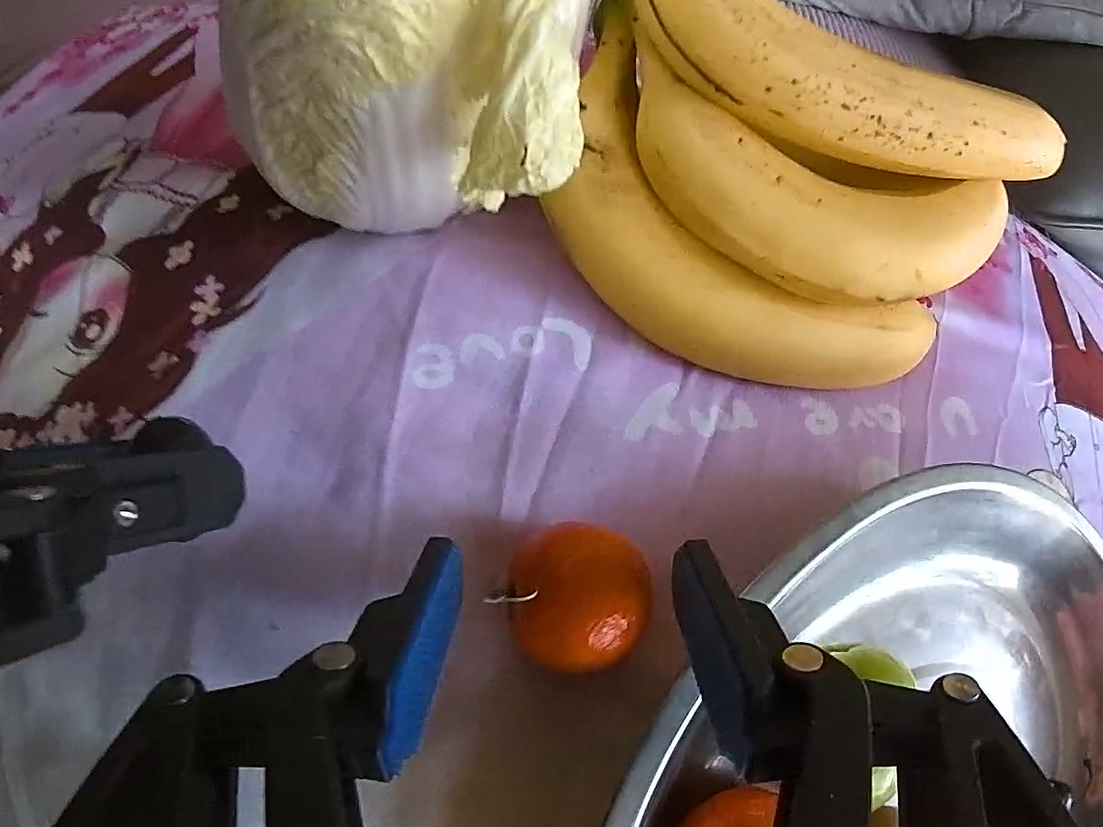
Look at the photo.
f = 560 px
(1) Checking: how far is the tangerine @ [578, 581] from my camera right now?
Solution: Around 12 cm
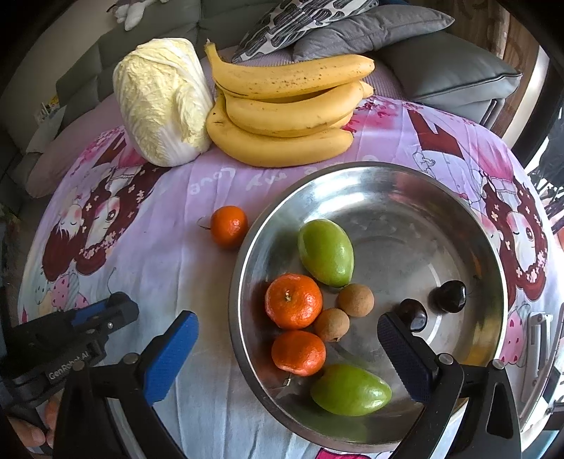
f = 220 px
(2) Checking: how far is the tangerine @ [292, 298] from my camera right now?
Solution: Around 14 cm
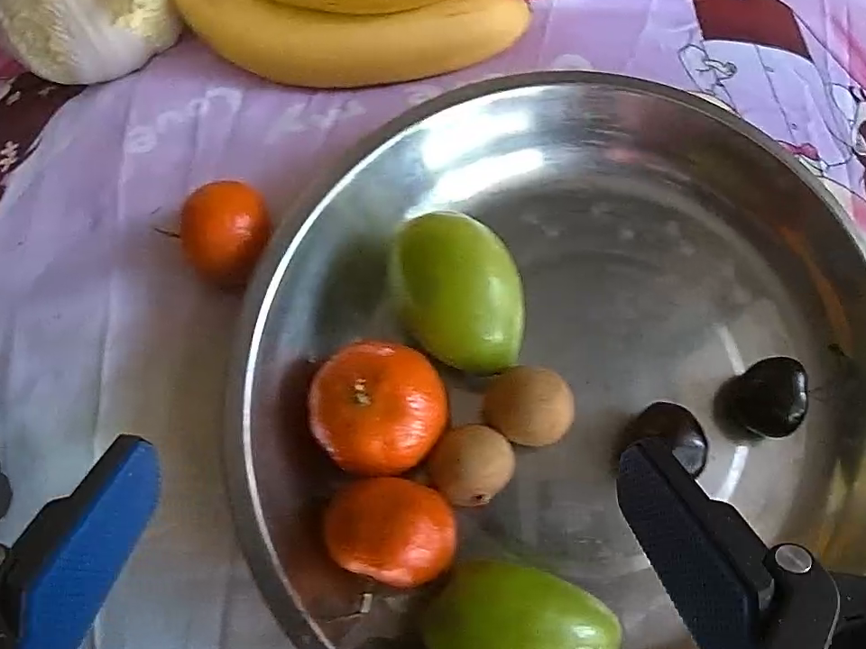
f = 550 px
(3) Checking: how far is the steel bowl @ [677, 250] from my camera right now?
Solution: Around 19 cm
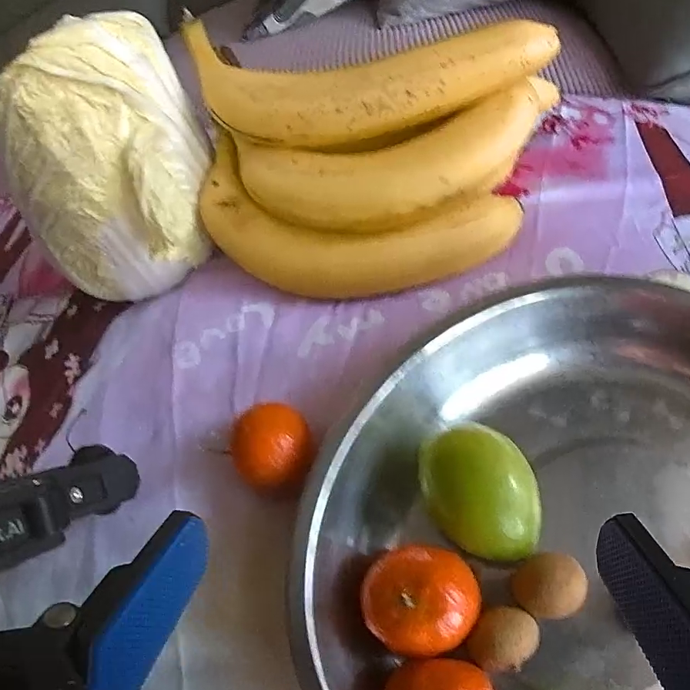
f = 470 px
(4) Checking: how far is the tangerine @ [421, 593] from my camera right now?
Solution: Around 14 cm
